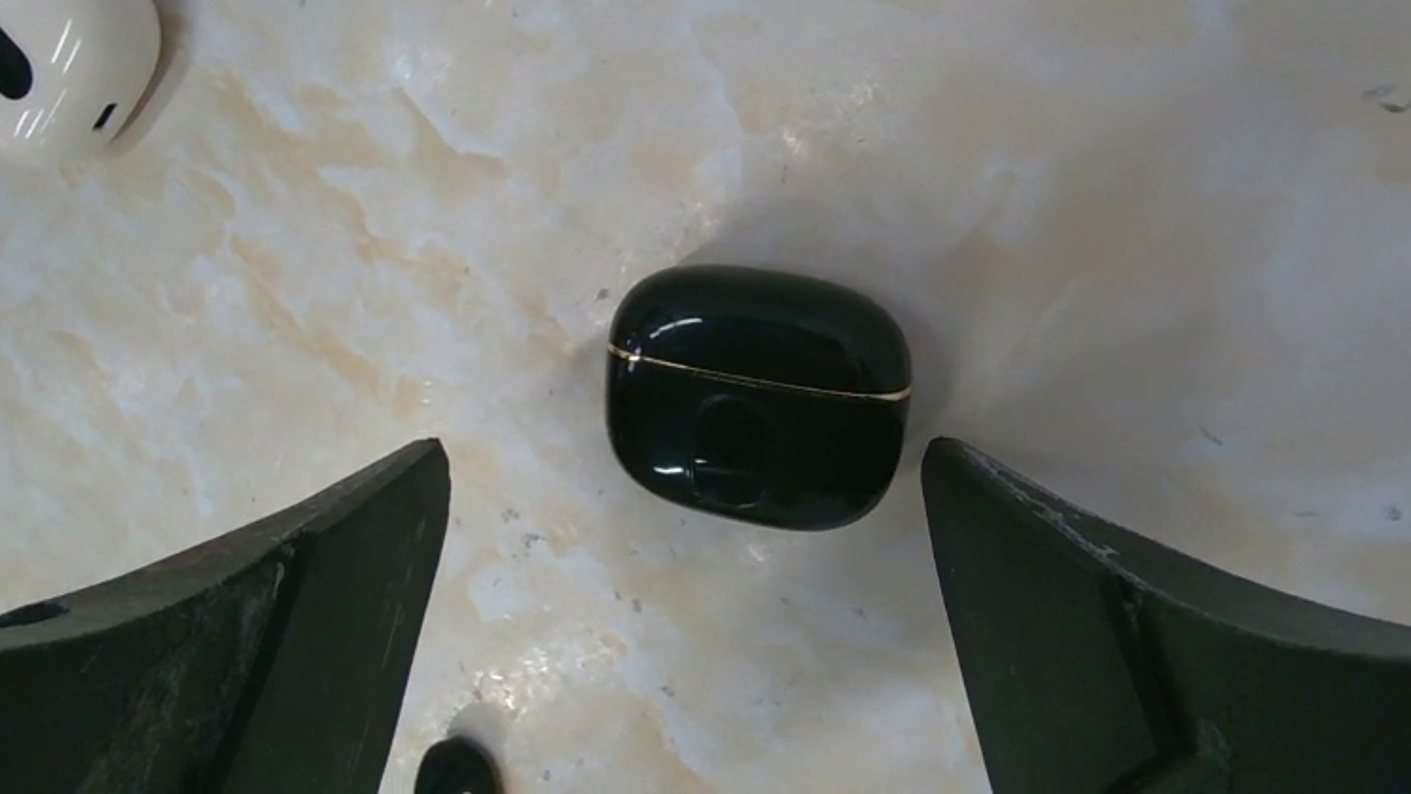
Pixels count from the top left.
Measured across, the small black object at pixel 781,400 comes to 5.1 centimeters.
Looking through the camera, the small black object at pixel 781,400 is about 13.5 centimeters away.
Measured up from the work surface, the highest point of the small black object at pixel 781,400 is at 2.2 centimeters.
